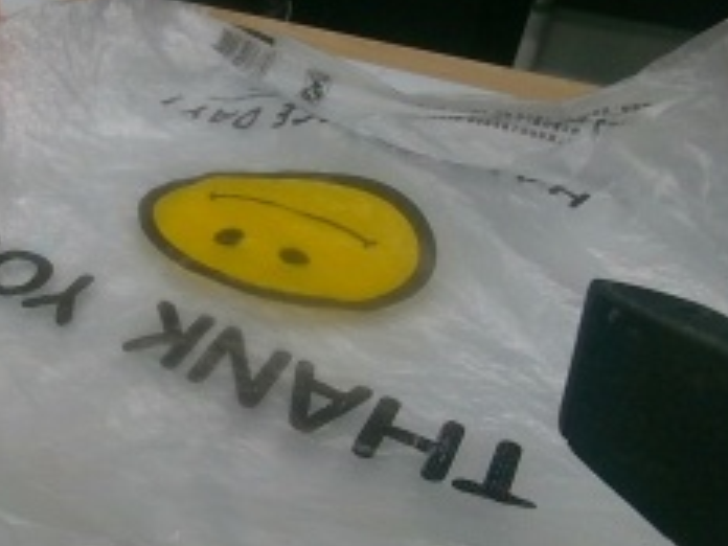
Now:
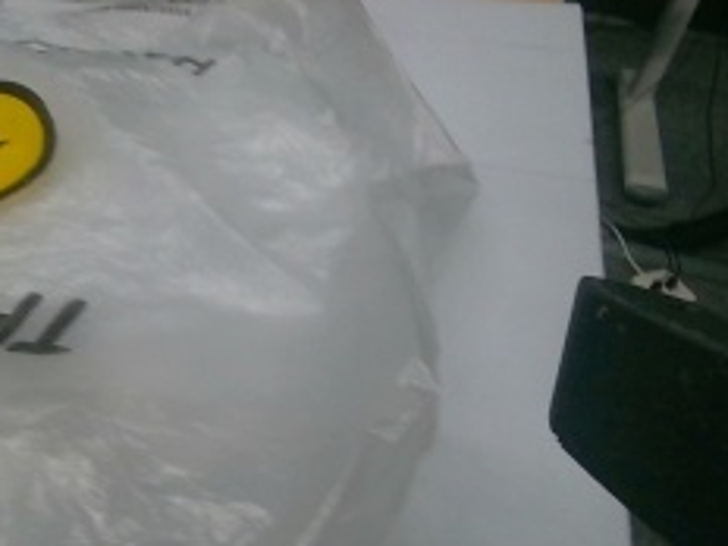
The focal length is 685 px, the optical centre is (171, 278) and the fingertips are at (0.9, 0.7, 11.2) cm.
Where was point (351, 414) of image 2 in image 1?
out of view
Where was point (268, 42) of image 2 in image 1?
[652, 185]
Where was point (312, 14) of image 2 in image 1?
[719, 166]
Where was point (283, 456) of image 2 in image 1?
out of view
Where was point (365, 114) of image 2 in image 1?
out of view
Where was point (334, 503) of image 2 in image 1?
out of view
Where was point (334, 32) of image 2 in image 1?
out of view
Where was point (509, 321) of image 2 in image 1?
out of view
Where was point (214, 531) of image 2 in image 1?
out of view
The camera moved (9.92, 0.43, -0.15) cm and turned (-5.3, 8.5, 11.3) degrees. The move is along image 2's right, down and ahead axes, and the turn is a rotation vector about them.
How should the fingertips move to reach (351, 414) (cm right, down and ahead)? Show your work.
Same point in image 1: out of view, so can't triangulate
Depth ≈ 17.4 cm
Right of the camera = (x − centre x) × depth ÷ focal length = (351 − 171) × 17.4 ÷ 685 = 4.6 cm
Down from the camera = (y − centre y) × depth ÷ focal length = (414 − 278) × 17.4 ÷ 685 = 3.5 cm
From the fingertips = (right, down, depth) − fingertips = (4.6, 3.5, 17.4) − (0.9, 0.7, 11.2) = (3.7, 2.8, 6.2) cm
Between the fingers? no
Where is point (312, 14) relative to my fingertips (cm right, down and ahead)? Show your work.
Same point in image 1: (719, 166)
Lens distortion: small
Without the rotation = (719, 166) rotated by (5.3, -8.5, -11.3) degrees = (546, 25)
Parallax in x = 546 − 312 = 234 px
Pixels from centre = 546 − 171 = 375 px
Depth = (focal length × move right − pixels from centre × move ahead) ÷ parallax = (685 × 9.92 − 375 × (-0.15)) ÷ 234 = (6795.2 − (-56.25)) ÷ 234 = 6851.45 ÷ 234 = 29.3 cm
Right of the camera = (x − centre x) × depth ÷ focal length = (312 − 171) × 29.3 ÷ 685 = 6.0 cm
Down from the camera = (y − centre y) × depth ÷ focal length = (14 − 278) × 29.3 ÷ 685 = -11.3 cm
From the fingertips = (right, down, depth) − fingertips = (6.0, -11.3, 29.3) − (0.9, 0.7, 11.2) = (5.1, -12.0, 18.1) cm
Between the fingers? no
